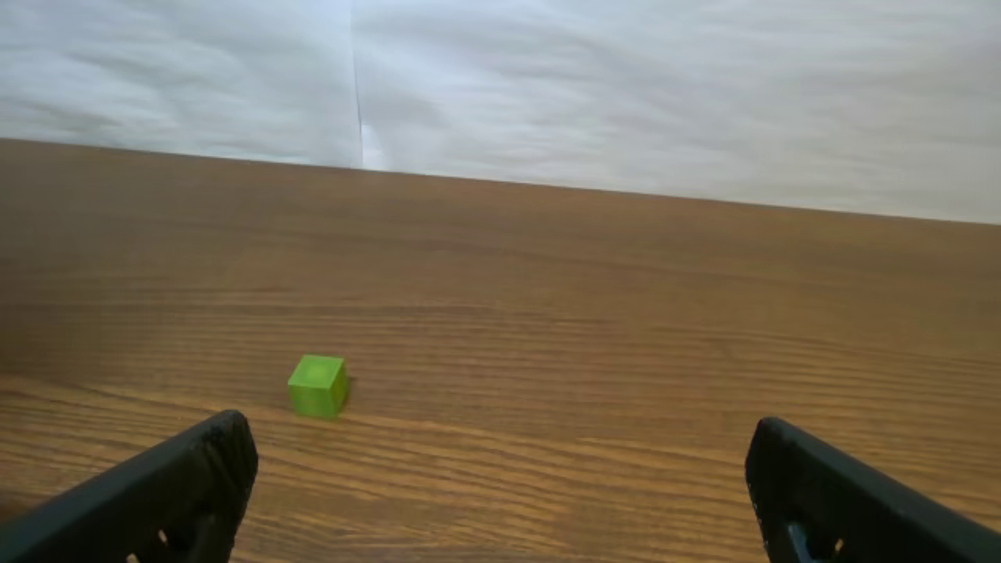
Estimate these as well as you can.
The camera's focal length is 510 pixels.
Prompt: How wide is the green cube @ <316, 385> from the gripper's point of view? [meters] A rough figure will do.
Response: 0.04 meters

